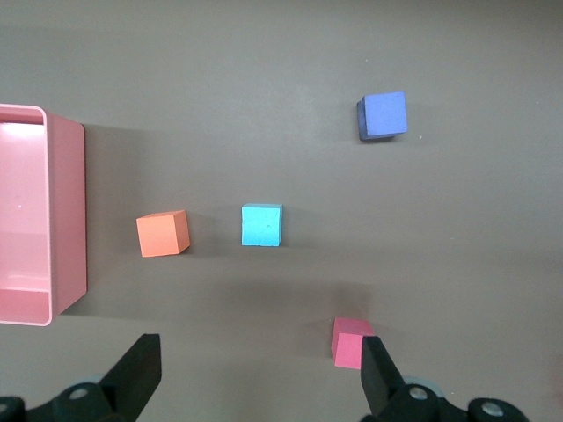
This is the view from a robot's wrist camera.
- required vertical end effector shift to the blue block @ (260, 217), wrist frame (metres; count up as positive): 0.03
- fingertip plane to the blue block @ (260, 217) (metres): 0.36
